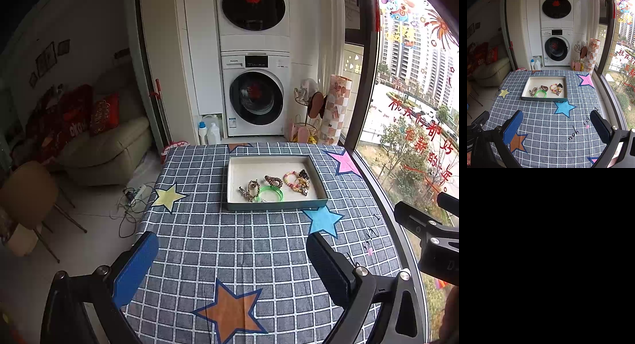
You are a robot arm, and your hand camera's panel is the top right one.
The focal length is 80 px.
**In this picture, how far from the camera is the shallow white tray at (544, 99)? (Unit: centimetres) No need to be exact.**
48 centimetres

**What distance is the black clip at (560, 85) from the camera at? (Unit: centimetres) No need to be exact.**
56 centimetres

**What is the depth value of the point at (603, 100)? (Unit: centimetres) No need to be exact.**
107 centimetres

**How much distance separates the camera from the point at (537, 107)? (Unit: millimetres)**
462 millimetres

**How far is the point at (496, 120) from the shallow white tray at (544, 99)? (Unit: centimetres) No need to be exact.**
36 centimetres

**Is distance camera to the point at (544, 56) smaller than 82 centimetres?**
no

